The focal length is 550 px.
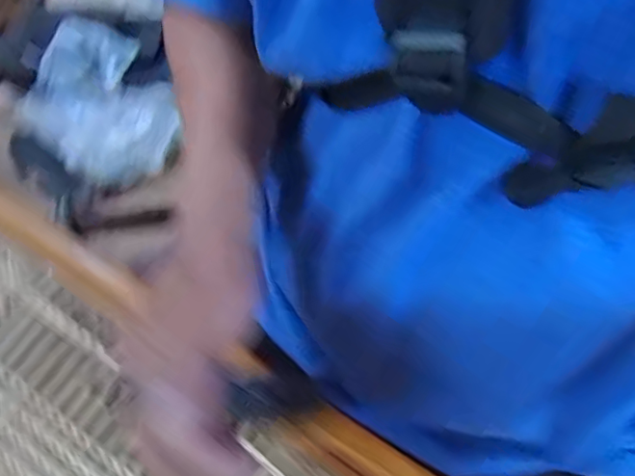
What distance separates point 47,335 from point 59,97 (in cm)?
37.0

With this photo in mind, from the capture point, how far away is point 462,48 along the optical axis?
0.218 metres

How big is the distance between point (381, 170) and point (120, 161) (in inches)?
16.57

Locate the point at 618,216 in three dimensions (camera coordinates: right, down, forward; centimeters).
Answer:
(13.1, -0.9, 25.2)

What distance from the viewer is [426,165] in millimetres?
261

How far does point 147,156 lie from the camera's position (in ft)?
2.019

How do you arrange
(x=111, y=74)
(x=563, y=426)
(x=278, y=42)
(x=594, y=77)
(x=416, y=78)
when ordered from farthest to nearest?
(x=111, y=74) > (x=563, y=426) > (x=278, y=42) > (x=416, y=78) > (x=594, y=77)

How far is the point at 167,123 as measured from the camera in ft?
2.072

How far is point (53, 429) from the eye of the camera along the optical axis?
0.352 m

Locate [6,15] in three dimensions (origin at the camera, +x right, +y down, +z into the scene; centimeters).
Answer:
(-60.8, -43.0, 108.3)

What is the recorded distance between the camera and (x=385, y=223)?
27.8 cm

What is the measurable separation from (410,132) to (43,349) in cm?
29.6

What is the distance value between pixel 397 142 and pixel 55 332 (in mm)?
281

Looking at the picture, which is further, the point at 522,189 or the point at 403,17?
the point at 522,189

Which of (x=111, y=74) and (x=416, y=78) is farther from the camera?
(x=111, y=74)

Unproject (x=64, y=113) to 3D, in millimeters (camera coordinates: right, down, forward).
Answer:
(-296, -144, 643)

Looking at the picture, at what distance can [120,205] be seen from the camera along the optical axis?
0.589 metres

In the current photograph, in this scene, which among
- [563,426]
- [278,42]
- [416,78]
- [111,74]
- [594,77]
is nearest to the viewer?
[594,77]

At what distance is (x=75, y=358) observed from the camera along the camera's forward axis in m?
0.376

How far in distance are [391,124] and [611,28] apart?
96mm

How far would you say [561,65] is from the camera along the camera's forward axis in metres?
0.210

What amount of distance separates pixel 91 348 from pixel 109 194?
0.852ft

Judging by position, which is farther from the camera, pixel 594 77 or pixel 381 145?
pixel 381 145
